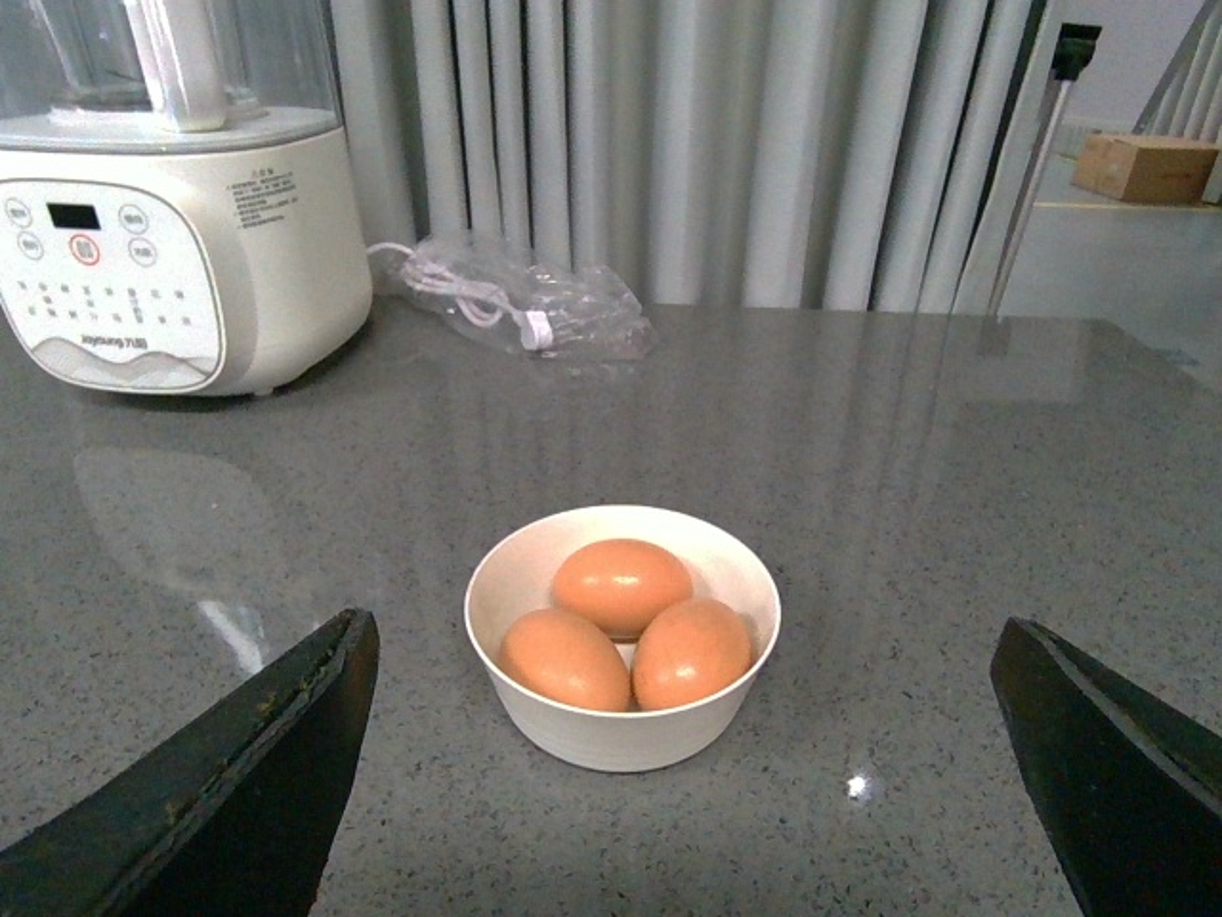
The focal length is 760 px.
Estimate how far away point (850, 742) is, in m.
0.29
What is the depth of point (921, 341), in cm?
66.7
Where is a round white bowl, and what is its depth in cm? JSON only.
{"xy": [510, 581], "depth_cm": 31.5}
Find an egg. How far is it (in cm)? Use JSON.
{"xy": [694, 650], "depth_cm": 26.5}
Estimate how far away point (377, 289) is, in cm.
74.1
